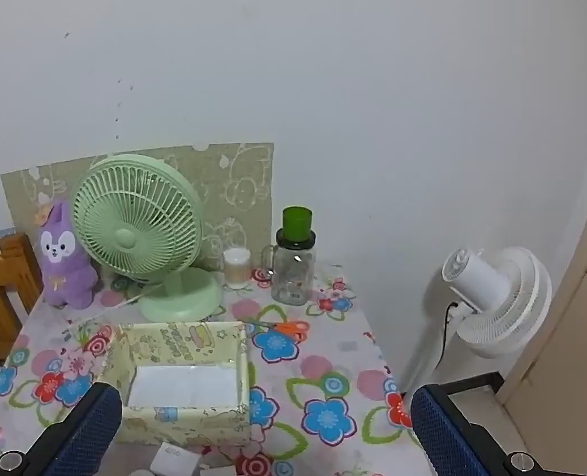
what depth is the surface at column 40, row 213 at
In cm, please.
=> 59 cm.
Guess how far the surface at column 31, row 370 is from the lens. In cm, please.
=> 46 cm.
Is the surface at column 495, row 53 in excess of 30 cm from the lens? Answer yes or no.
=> Yes.
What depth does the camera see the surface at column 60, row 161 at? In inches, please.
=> 23 in.
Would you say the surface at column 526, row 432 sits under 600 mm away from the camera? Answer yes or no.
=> No.
